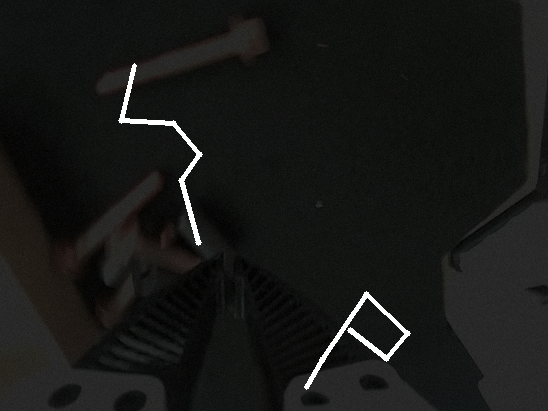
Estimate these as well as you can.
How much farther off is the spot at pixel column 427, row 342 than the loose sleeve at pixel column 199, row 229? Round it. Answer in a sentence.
The gap is 7 centimeters.
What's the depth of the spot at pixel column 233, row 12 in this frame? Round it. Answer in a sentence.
It's 18 centimeters away.
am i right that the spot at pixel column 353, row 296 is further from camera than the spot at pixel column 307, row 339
Yes
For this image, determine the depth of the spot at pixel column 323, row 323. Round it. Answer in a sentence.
It's about 10 centimeters away.
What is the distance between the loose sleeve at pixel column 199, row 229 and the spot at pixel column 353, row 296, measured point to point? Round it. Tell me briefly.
11 centimeters or so.
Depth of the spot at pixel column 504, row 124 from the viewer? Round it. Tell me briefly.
About 21 centimeters.
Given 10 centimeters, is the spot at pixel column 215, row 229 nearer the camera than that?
No
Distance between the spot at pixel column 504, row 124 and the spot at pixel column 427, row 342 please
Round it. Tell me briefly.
Around 16 centimeters.
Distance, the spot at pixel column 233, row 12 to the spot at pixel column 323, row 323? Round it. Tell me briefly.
Somewhere around 14 centimeters.
